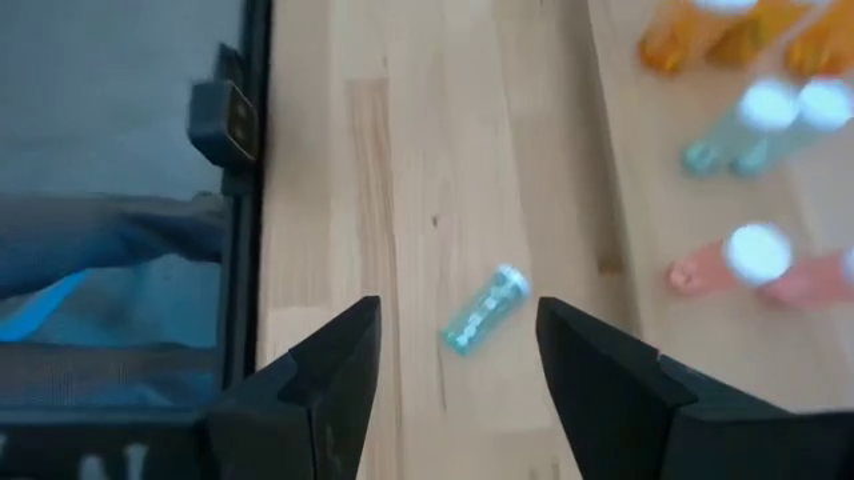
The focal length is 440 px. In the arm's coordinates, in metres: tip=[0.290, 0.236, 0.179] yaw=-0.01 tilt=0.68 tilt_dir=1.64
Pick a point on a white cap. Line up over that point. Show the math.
White cap: at (757, 248)
Going straight down, the gripper lands at: (456, 359)
Error right in the picture ≈ 0.139 m
Error up in the picture ≈ 0.043 m
Picture right, in the arm's axes = (cos(yaw), sin(yaw)) = (cos(-0.01), sin(-0.01)) = (1.000, -0.010)
Picture up, in the arm's axes = (-sin(yaw), cos(yaw)) = (0.010, 1.000)
Move = error right × picture right + error up × picture up = 0.139 × (1.000, -0.010) + 0.043 × (0.010, 1.000) = (0.139, 0.042) m
Target = tip + move = (0.290, 0.236) + (0.139, 0.042) = (0.429, 0.278) m
Distance to move = √(0.139² + 0.042²) = 0.145 m
Lined up already (within 0.02 m)? 0.145 ≥ 0.02, so no
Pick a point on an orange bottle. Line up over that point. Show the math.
Orange bottle: at (819, 52)
Going straight down, the gripper lands at: (456, 359)
Error right in the picture ≈ 0.238 m
Error up in the picture ≈ 0.189 m
Picture right, in the arm's axes = (cos(yaw), sin(yaw)) = (cos(-0.01), sin(-0.01)) = (1.000, -0.010)
Picture up, in the arm's axes = (-sin(yaw), cos(yaw)) = (0.010, 1.000)
Move = error right × picture right + error up × picture up = 0.238 × (1.000, -0.010) + 0.189 × (0.010, 1.000) = (0.240, 0.187) m
Target = tip + move = (0.290, 0.236) + (0.240, 0.187) = (0.530, 0.423) m
Distance to move = √(0.240² + 0.187²) = 0.304 m
Lined up already (within 0.02 m)? 0.304 ≥ 0.02, so no
